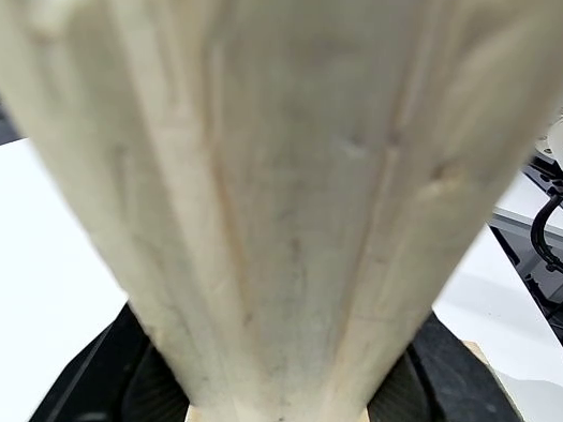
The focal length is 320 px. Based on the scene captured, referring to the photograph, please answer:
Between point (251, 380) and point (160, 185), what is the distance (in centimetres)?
3.9

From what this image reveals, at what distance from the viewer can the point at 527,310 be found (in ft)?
1.280

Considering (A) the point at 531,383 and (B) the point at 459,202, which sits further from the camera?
(A) the point at 531,383

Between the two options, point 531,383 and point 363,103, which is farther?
point 531,383

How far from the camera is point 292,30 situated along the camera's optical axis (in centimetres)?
3.7

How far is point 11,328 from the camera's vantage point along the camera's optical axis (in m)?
0.230

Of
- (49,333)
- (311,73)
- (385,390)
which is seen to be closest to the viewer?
(311,73)

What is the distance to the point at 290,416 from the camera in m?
0.065

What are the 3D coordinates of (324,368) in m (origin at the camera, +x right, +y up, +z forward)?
(0.008, -0.029, 0.057)

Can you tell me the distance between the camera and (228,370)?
58 mm

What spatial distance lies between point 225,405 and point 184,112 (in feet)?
0.189

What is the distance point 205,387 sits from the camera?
0.061m

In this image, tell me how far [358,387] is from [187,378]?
3.4 centimetres

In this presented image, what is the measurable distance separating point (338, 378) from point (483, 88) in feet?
0.171

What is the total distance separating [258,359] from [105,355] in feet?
0.085

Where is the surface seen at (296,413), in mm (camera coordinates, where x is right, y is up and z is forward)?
(3, -43, 65)

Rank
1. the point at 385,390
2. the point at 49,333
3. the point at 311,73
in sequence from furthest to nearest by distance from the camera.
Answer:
the point at 49,333, the point at 385,390, the point at 311,73

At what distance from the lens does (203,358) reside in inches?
2.29

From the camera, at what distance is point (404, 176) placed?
44mm

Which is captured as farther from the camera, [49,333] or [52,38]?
[49,333]

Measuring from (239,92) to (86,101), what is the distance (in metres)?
0.020

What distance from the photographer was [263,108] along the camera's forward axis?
0.040 metres

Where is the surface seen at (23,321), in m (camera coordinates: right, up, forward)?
(-0.191, -0.082, 0.237)
